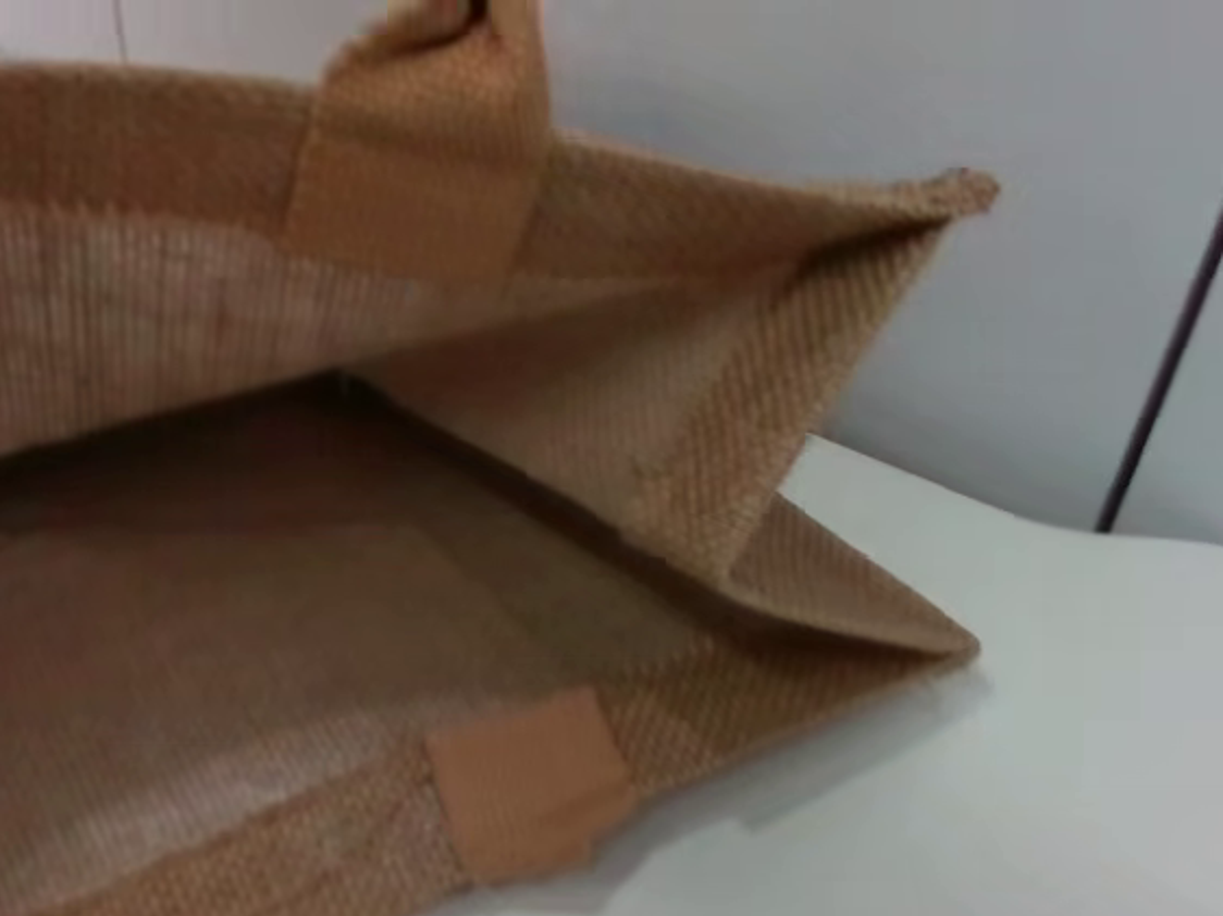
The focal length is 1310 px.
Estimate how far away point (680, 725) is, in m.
0.274
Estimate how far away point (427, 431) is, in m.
0.354
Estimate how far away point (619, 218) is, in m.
0.227
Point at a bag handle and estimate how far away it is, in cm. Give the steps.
Pixel: (423, 157)
Edge pixels: (314, 111), (545, 151)
Span in the image = √((545 - 314)² + (151 - 111)²) = 234 px
Actual span ≈ 3.8 cm
Depth = focal length · actual span / span in the image = 1310 · 3.8 / 234 = 21.3 cm
